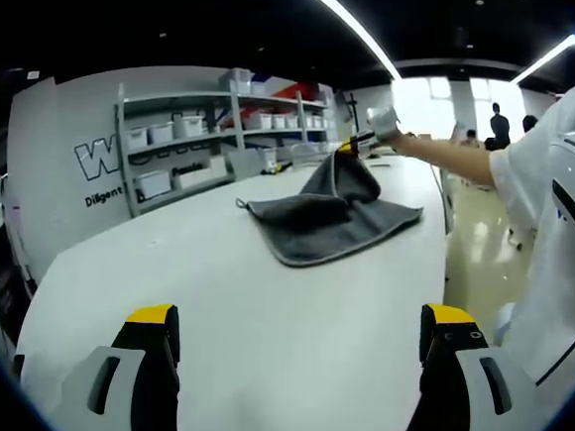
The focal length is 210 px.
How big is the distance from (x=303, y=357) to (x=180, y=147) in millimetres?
3014

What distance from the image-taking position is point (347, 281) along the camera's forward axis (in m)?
0.238

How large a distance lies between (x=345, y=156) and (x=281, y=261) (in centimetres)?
37.6

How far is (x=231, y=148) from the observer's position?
314.0cm

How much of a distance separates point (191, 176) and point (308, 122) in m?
2.575

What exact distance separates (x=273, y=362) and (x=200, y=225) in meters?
0.484

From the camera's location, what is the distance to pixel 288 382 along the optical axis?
0.410 feet

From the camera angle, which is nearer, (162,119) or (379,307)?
(379,307)

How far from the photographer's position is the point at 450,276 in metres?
1.204

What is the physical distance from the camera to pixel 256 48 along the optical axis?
2611 mm

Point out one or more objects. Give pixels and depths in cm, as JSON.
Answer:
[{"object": "dark grey towel", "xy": [329, 217], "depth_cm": 42.5}, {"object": "white table", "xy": [225, 296], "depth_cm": 24.5}]

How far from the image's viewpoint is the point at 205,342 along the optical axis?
173mm

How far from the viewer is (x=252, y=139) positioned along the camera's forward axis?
3530mm

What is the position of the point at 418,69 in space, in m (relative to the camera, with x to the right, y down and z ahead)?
(3.386, -3.868, 3.713)

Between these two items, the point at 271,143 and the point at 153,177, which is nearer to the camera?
the point at 153,177

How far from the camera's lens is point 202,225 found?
55.7 centimetres

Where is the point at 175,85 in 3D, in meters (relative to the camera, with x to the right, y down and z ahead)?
(-1.639, -1.863, 2.297)

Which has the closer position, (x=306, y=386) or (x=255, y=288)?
(x=306, y=386)
